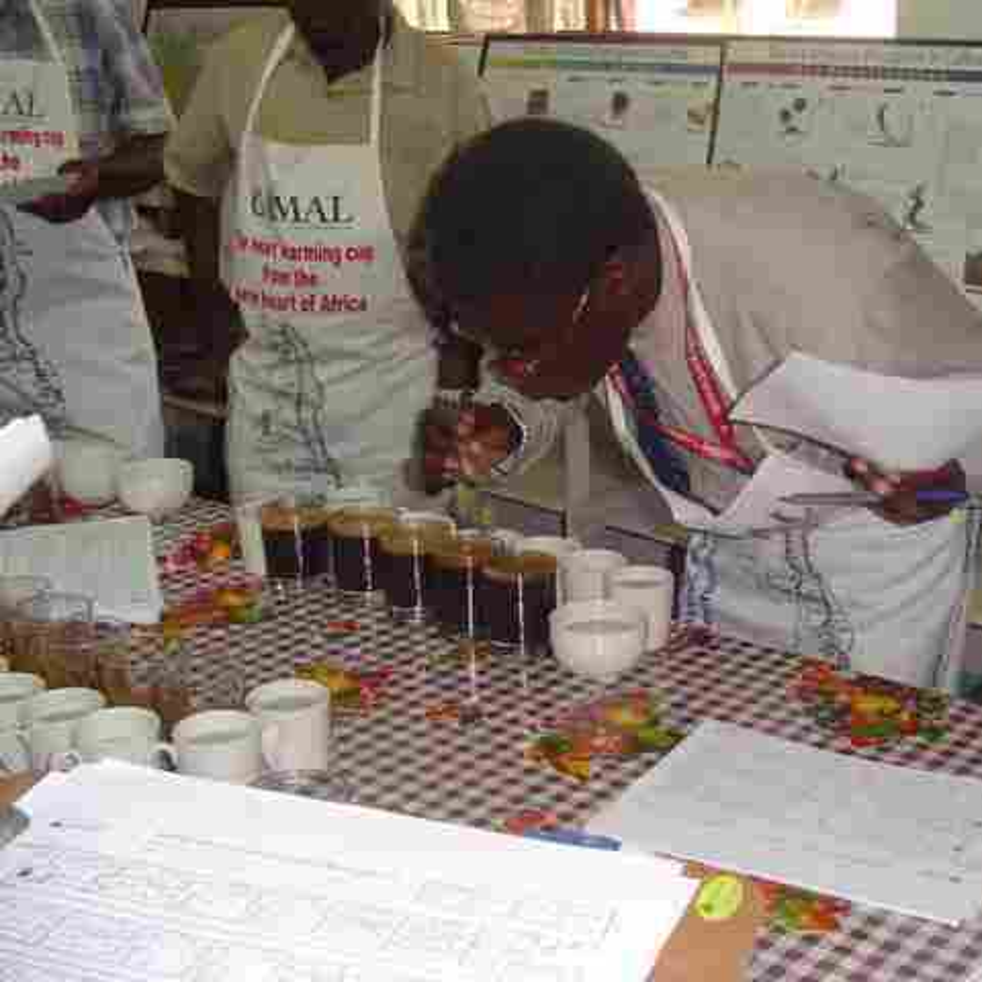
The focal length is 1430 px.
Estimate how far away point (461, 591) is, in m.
1.78
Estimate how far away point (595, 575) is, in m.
1.80
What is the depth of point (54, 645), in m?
1.62
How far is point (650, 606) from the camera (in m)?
1.74
